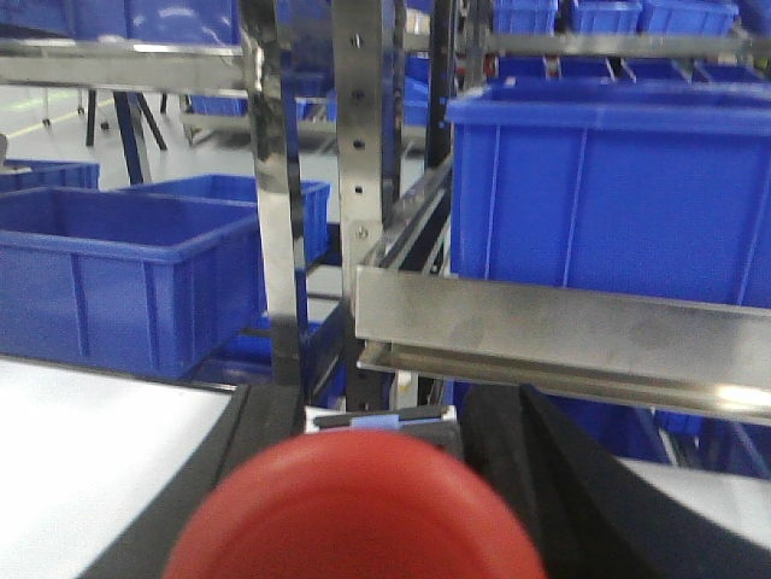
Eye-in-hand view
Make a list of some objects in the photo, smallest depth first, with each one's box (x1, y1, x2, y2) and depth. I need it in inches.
blue plastic bin: [447, 83, 771, 308]; 18.5 in
metal shelf rack: [0, 0, 771, 422]; 21.5 in
blue plastic bin: [0, 189, 264, 378]; 28.0 in
blue plastic bin: [0, 159, 100, 193]; 52.1 in
blue plastic bin: [123, 174, 331, 263]; 56.4 in

